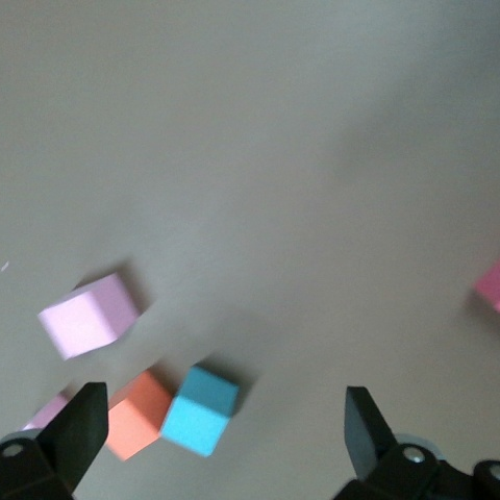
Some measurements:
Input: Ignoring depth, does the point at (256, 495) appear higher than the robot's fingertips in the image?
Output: No.
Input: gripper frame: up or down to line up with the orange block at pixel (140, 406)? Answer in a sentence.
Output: For pointing at the orange block at pixel (140, 406), the required vertical shift in the end effector's frame is down.
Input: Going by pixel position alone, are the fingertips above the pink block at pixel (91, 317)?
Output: No.
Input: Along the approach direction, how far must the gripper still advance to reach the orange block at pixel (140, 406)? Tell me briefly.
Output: Roughly 29.3 centimeters.
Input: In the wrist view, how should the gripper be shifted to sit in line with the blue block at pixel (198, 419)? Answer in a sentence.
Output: Move 4.9 centimeters to the left and 13.9 centimeters down to align with the blue block at pixel (198, 419).
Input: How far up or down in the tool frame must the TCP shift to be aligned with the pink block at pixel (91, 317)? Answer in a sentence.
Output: For the arm to point straight at the pink block at pixel (91, 317), its up/down shift in the tool frame is 2.5 centimeters down.
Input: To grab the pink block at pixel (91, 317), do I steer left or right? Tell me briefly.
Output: left
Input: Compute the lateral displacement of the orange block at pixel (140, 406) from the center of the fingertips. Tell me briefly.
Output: Looks like 12.2 centimeters to the left.
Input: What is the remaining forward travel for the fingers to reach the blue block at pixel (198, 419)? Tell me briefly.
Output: Roughly 25.8 centimeters ahead of the tips.
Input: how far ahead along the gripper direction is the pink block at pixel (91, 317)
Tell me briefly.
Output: 25.1 centimeters along the approach axis.
